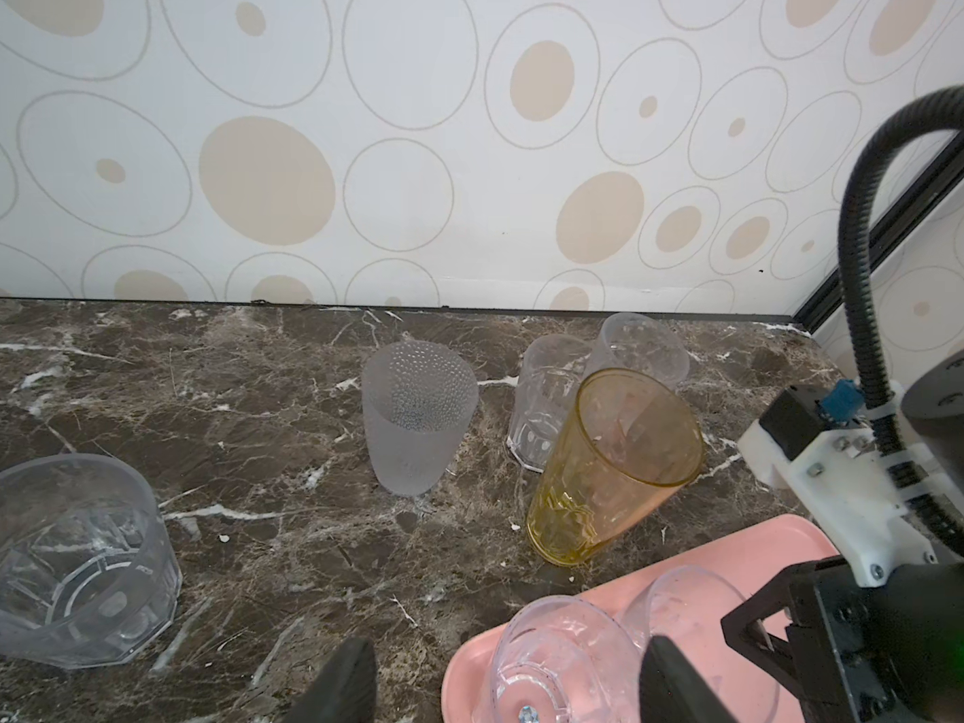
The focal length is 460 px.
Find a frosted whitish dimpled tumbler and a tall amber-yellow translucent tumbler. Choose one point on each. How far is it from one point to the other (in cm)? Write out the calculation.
Frosted whitish dimpled tumbler: at (417, 381), depth: about 32.7 cm
Tall amber-yellow translucent tumbler: at (607, 486), depth: about 26.2 cm
Offset in the image plane: about 13.5 cm
Depth offset = 32.7 - 26.2 = 6.5 cm
Straight-line distance = sqrt(offset in the image plane^2 + depth offset^2) = sqrt(13.5^2 + 6.5^2) = 15.0 cm
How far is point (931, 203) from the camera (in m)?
0.588
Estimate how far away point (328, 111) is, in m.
0.370
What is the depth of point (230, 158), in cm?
37.5
